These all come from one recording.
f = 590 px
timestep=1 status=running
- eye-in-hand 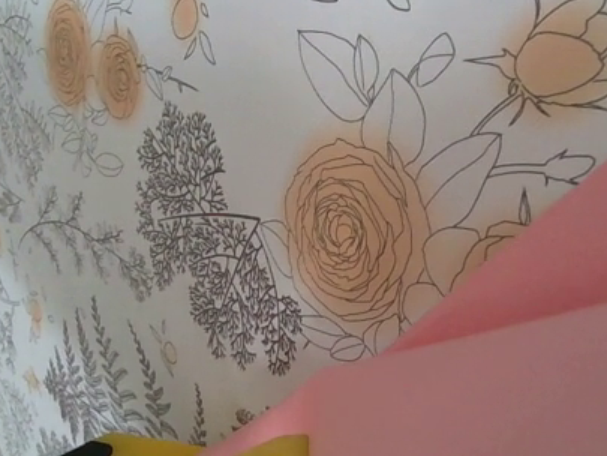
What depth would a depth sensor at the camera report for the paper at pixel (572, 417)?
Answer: 60 mm
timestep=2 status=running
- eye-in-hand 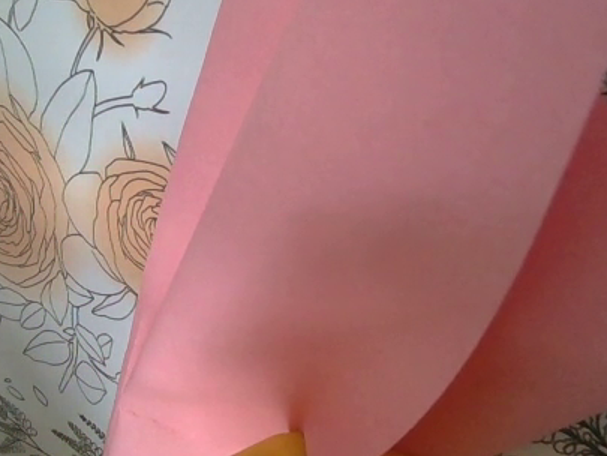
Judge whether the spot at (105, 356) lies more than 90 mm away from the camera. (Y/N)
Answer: Y
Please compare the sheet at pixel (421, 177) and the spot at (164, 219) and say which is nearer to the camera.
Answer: the sheet at pixel (421, 177)
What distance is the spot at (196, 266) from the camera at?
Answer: 84 mm
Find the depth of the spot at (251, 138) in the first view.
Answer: 145 mm
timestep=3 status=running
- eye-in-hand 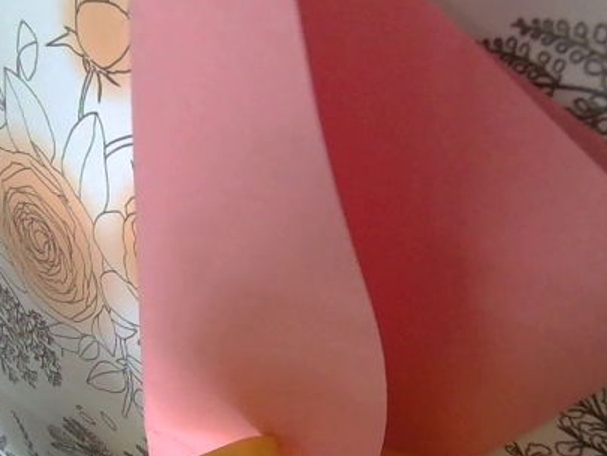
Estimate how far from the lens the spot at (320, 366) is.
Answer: 78 mm
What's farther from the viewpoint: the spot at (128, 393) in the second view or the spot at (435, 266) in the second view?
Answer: the spot at (128, 393) in the second view
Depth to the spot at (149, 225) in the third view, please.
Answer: 89 mm
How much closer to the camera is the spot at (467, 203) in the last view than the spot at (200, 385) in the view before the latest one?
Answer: 31 mm
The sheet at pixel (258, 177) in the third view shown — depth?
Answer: 73 mm
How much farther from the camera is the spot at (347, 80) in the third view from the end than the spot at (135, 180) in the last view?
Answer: 32 mm
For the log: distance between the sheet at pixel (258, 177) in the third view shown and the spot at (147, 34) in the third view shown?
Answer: 24 mm
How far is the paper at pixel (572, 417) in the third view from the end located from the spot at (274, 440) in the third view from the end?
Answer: 42 mm
